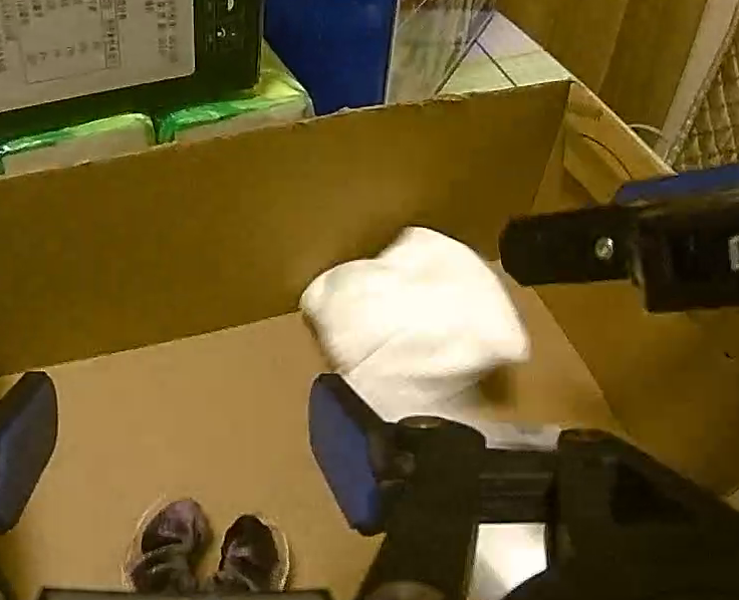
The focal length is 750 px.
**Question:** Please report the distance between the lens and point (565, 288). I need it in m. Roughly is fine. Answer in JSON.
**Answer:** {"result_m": 0.42}

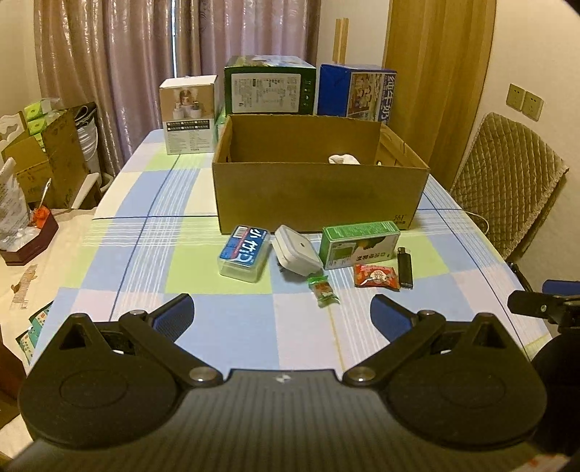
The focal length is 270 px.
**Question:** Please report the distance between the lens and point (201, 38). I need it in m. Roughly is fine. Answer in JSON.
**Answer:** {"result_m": 1.19}

